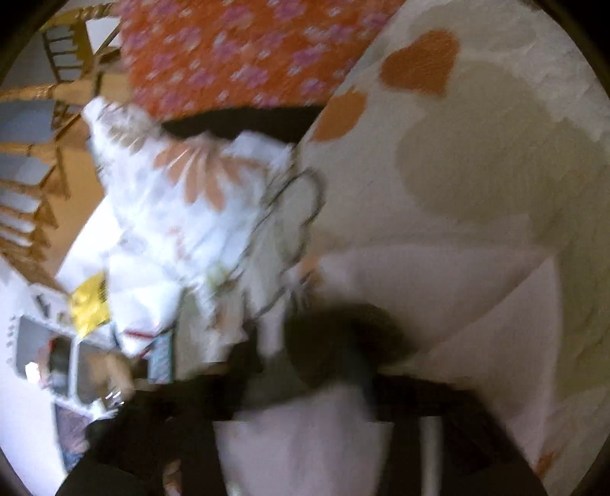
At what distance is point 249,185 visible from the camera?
0.301m

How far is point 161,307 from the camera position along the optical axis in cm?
70.3

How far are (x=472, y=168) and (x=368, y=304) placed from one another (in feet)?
0.348

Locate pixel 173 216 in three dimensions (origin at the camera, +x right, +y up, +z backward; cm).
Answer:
(-20.2, 7.1, -32.5)

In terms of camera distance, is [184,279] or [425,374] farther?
[184,279]

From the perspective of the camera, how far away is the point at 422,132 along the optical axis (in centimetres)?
12.2

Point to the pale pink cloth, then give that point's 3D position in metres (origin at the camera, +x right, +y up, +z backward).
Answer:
(477, 305), at (0.083, -0.021, -0.088)

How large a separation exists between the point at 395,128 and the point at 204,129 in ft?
0.904

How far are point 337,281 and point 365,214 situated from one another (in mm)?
55

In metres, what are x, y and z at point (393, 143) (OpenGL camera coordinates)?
(0.066, 0.085, -0.144)

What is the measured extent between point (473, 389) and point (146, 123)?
45.1cm

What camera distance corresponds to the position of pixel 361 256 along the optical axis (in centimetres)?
16.0

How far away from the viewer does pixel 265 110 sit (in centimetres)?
28.3

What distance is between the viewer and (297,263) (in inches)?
9.19

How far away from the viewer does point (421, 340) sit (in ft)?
0.361

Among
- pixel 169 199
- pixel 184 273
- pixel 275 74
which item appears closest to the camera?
pixel 275 74

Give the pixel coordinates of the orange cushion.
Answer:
(236, 50)

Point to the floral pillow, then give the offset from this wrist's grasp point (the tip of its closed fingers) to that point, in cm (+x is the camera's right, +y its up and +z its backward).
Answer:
[183, 206], offset (-17.5, 11.8, -17.8)

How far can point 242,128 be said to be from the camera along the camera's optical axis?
0.291 m

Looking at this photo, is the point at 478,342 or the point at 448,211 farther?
the point at 448,211
